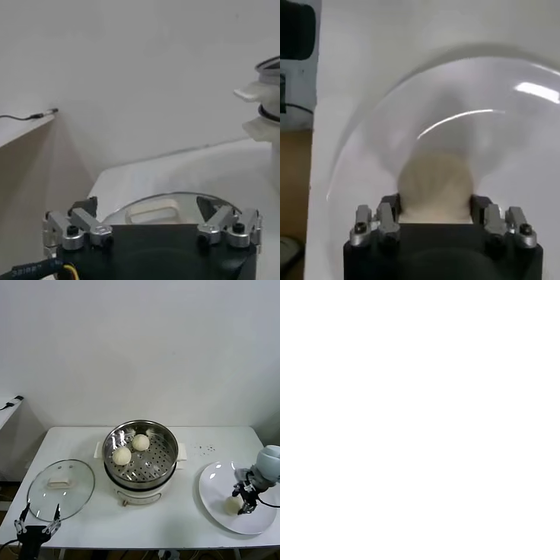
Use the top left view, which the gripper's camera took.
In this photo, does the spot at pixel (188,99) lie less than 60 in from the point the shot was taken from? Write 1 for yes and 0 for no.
1
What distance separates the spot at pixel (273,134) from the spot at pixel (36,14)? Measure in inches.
26.2
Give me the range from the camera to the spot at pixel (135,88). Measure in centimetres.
72.0
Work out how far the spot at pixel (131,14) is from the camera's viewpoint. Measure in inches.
26.1
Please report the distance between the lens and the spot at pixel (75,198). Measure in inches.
33.4
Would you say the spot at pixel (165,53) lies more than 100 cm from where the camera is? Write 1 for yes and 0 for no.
0
